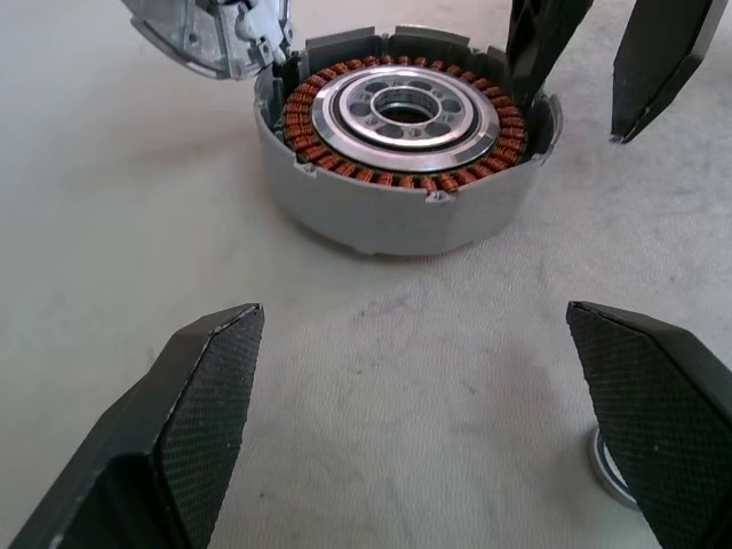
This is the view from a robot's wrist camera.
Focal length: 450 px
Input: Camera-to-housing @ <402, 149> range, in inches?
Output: The scene depth at the housing @ <402, 149> is 5.2 inches.
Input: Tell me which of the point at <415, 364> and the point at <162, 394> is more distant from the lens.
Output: For the point at <415, 364> versus the point at <162, 394>, the deeper object is the point at <415, 364>.
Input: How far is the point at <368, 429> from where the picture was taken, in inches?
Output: The photo places the point at <368, 429> at a depth of 4.0 inches.
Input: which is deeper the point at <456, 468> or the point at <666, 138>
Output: Between the point at <666, 138> and the point at <456, 468>, the one that lies farther from the camera is the point at <666, 138>.
